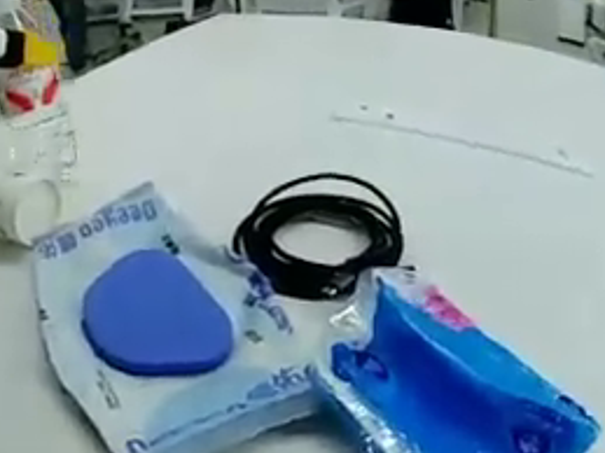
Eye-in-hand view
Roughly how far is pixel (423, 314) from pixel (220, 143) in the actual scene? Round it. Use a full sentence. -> A string stretched from pixel (423, 314) to pixel (220, 143) would measure 31 centimeters.
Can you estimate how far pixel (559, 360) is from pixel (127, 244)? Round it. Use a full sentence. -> The distance from pixel (127, 244) to pixel (559, 360) is 28 centimeters.
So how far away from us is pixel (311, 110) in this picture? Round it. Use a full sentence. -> Pixel (311, 110) has a depth from the camera of 55 centimeters.
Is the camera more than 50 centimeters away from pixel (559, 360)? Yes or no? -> No.
